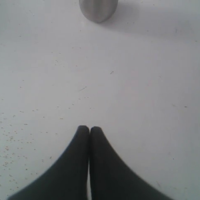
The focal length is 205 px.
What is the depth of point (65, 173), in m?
0.071
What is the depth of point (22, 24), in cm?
41.1
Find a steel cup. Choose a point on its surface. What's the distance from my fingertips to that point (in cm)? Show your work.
Where the fingertips would meet: at (89, 146), depth ≈ 12.0 cm
Steel cup: at (98, 9), depth ≈ 37.5 cm
Ahead = object depth - fingertip depth = 37.5 - 12.0 = 25.5 cm
Right of the fingertips ≈ 1.4 cm
Down from the fingertips ≈ -18.1 cm
Straight-line distance = √(ahead² + right² + down²) = √(25.5² + 1.4² + (-18.1)²) = 31.3 cm
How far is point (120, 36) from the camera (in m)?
0.407
